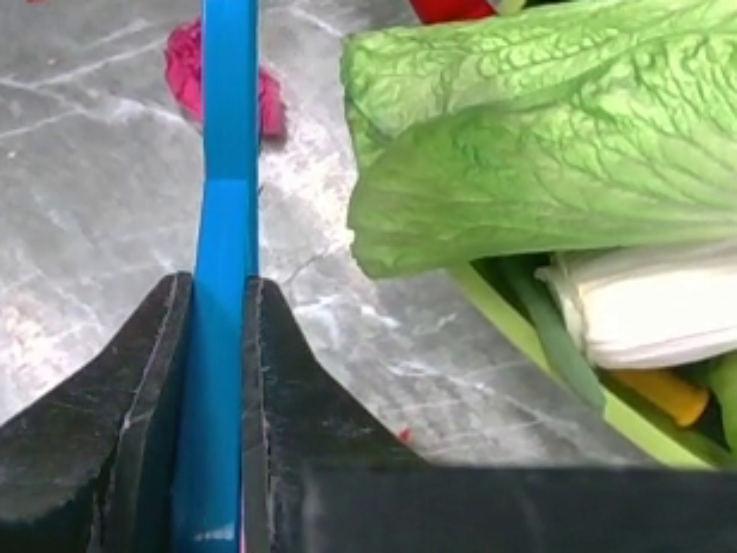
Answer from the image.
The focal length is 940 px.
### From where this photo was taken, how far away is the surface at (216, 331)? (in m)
0.128

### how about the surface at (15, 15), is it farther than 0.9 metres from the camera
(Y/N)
N

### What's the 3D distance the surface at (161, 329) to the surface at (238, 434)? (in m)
0.032

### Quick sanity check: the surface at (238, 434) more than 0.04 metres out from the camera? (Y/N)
Y

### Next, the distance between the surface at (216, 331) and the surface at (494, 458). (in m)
0.297

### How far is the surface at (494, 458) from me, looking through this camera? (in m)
0.409

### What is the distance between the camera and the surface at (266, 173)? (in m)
0.431

